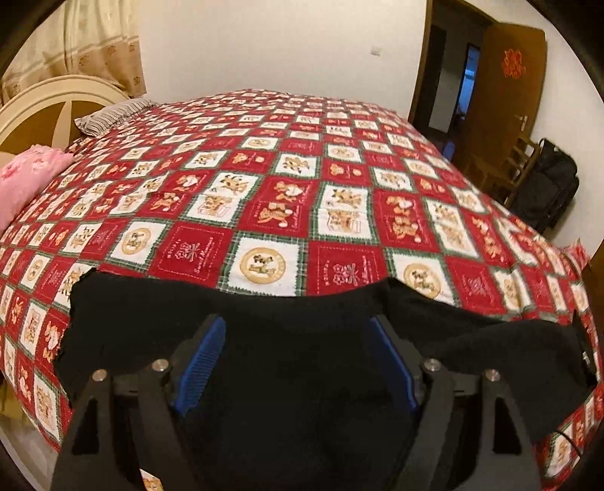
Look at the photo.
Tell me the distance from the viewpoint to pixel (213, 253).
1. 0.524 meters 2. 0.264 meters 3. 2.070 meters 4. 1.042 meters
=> 2
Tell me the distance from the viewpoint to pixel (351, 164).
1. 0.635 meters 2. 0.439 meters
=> 2
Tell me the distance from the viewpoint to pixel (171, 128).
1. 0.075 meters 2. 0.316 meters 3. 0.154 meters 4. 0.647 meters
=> 4
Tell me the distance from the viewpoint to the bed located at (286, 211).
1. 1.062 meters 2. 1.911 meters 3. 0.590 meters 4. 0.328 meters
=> 4
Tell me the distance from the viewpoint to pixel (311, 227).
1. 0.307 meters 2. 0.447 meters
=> 1
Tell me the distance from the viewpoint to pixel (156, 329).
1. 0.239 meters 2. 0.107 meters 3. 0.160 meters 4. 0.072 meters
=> 3
